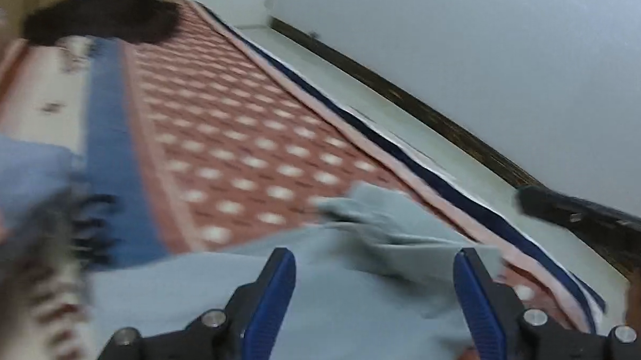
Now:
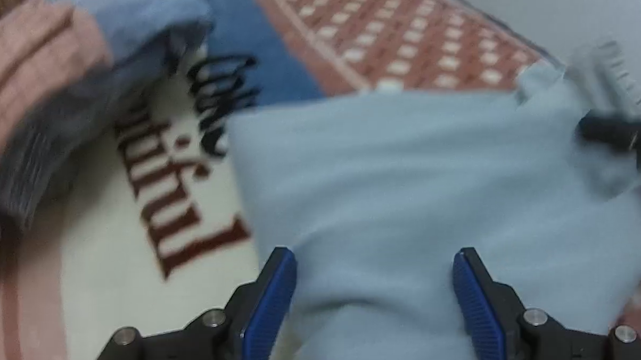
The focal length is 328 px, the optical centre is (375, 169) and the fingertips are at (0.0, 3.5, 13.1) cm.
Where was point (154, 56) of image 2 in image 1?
[37, 224]
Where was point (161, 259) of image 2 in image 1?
out of view
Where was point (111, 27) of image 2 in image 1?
[4, 201]
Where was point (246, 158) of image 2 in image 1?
[105, 315]
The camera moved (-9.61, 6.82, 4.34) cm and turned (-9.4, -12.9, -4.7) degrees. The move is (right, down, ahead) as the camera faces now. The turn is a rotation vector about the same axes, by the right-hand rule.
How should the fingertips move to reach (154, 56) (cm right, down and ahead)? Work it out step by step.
Same point in image 1: (37, 224)
Lens distortion: too large to triangulate
Depth by eye ≈ 17.3 cm
Right of the camera ≈ -14.8 cm
Down from the camera ≈ -7.6 cm
From the fingertips = (right, down, depth) - fingertips = (-14.8, -7.6, 17.3) - (0.0, 3.5, 13.1) = (-14.8, -11.1, 4.2) cm
Between the fingers? no
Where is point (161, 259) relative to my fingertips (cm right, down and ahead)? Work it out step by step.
Same point in image 1: out of view, so can't triangulate
Depth by eye ≈ 14.2 cm
Right of the camera ≈ -11.4 cm
Down from the camera ≈ 4.8 cm
From the fingertips = (right, down, depth) - fingertips = (-11.4, 4.8, 14.2) - (0.0, 3.5, 13.1) = (-11.4, 1.3, 1.1) cm
Between the fingers? no
